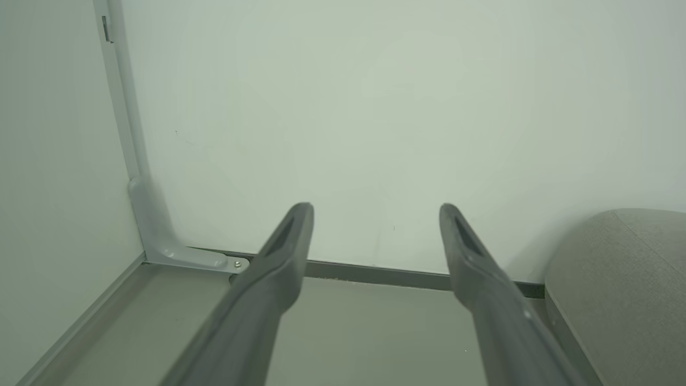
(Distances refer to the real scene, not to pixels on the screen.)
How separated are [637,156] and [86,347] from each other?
41.49 inches

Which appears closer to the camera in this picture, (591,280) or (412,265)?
(591,280)

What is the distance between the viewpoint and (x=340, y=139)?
58.1 cm

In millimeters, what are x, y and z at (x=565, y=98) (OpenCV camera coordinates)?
(382, -163, 509)

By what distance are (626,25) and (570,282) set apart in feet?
1.515

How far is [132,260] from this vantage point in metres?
0.642

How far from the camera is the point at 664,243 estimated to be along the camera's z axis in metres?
0.449

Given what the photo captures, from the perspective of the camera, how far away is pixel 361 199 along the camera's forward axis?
64.4 centimetres

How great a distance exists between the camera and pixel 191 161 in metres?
0.621

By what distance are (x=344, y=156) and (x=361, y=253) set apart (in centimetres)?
24.3

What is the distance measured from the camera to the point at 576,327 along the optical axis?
0.537 m

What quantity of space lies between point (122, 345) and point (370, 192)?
527 mm

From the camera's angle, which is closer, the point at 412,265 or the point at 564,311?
the point at 564,311

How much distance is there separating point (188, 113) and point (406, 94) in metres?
0.377

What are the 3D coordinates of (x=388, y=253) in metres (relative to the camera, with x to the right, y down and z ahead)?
(0.106, 0.140, 0.717)

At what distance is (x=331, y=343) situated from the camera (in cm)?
61.4

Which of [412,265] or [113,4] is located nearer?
[113,4]

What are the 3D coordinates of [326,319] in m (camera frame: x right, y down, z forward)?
(-0.033, 0.266, 0.661)

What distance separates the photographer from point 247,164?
2.028ft

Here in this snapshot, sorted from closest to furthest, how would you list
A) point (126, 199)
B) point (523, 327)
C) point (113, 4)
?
1. point (523, 327)
2. point (113, 4)
3. point (126, 199)

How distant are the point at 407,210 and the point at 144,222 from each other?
0.517 m

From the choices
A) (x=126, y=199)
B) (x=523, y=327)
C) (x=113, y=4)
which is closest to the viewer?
(x=523, y=327)

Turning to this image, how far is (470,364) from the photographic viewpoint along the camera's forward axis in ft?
1.962
